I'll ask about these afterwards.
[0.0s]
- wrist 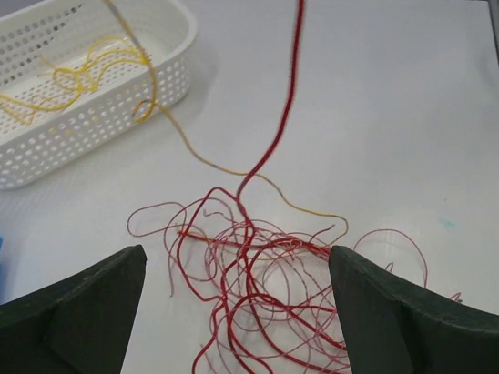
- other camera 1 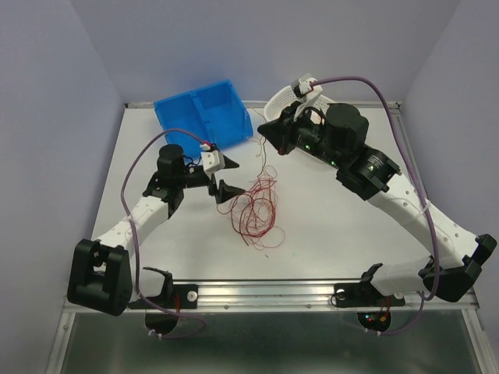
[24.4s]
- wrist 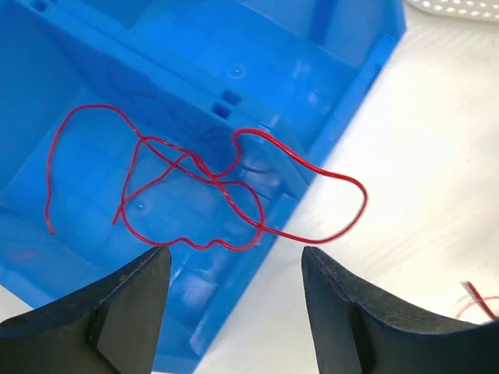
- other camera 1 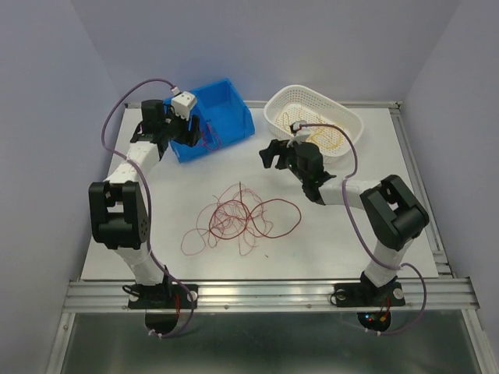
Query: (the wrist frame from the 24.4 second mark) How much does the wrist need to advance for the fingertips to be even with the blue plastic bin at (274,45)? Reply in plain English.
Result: Around 0.250 meters forward.
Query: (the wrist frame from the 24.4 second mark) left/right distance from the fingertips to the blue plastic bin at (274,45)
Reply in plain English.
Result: Estimate: 0.030 meters to the right.
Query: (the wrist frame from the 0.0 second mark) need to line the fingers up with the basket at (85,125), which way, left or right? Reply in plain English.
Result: Left for the basket at (85,125).
